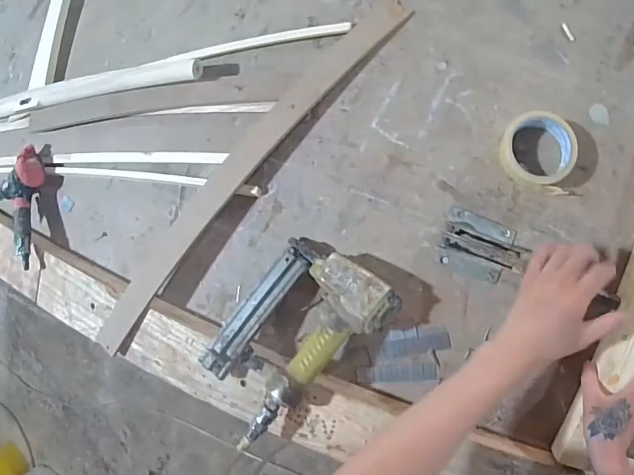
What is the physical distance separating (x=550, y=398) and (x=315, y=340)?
33.2 centimetres

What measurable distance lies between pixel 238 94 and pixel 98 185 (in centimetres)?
29.1

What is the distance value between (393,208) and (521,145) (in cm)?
18.9

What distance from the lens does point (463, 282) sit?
59.0 cm

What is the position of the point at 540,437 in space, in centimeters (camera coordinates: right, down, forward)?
(30.3, 28.0, 55.7)

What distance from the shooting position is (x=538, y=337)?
1.307 ft

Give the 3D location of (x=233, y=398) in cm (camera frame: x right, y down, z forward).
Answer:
(-12.2, 21.5, 61.6)

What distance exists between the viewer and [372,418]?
565 mm

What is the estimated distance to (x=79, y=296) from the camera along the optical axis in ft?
2.225

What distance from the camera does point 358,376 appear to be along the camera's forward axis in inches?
24.50

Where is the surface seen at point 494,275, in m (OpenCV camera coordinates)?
(0.232, 0.049, 0.584)

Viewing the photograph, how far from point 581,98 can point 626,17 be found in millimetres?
168

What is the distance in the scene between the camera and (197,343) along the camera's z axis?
0.628 meters

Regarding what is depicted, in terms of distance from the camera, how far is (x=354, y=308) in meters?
0.553

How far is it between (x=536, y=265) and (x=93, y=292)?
623 mm

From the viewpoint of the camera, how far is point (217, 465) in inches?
61.22

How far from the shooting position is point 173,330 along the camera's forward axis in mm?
631
